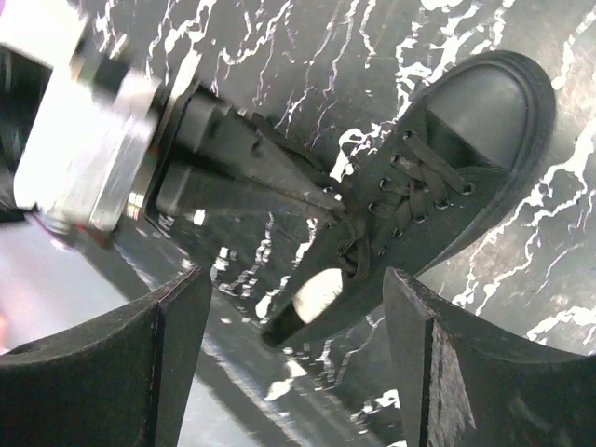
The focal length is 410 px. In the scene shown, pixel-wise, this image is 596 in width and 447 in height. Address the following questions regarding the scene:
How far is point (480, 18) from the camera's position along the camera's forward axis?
24.7 cm

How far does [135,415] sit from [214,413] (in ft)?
1.40

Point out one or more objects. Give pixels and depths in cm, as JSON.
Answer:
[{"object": "shoe", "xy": [468, 140], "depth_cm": 22.1}]

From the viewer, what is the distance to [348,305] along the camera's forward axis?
0.28 metres

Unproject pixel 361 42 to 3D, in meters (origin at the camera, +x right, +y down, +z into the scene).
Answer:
(0.047, -0.132, 0.293)

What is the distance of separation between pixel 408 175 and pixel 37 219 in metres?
0.58

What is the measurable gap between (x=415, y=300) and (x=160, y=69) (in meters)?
0.39

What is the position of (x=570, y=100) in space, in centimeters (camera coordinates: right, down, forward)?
(16.0, -7.3, 22.9)

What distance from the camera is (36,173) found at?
0.14m

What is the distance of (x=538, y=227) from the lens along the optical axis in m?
0.25

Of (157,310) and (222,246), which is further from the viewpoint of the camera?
(222,246)

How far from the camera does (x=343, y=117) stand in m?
0.31

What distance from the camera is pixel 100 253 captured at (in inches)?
21.15

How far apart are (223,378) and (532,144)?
0.38 metres

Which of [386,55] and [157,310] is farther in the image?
[386,55]

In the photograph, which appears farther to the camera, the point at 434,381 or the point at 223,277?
the point at 223,277

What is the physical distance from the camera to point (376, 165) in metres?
0.26

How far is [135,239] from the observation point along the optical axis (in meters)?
0.49
